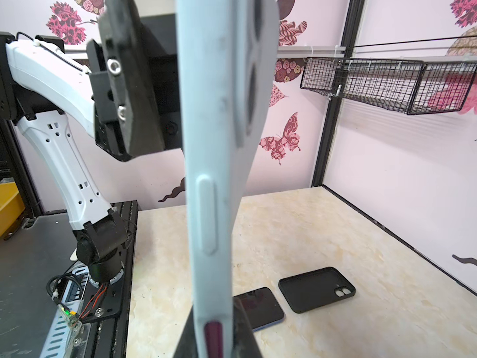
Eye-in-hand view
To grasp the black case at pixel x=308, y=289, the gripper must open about seven centimetres.
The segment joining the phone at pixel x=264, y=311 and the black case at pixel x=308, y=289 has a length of twelve centimetres.
